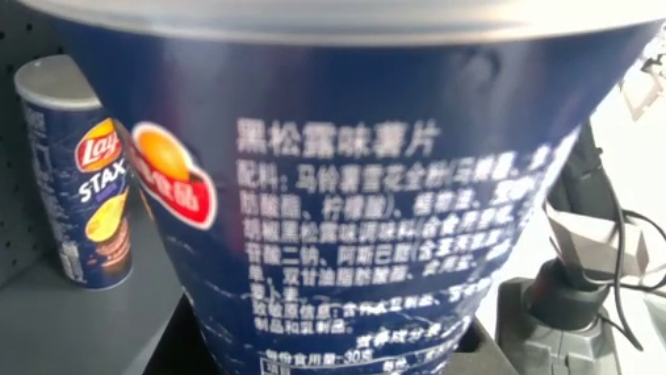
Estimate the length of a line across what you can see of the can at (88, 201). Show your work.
Physical span ~ 21.0 cm
Opposite edges: (58, 56), (107, 287)
Apparent span = sqrt((107 - 58)**2 + (287 - 56)**2) = 236 px
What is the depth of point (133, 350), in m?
0.391
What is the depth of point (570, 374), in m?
0.426
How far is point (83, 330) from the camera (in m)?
0.397
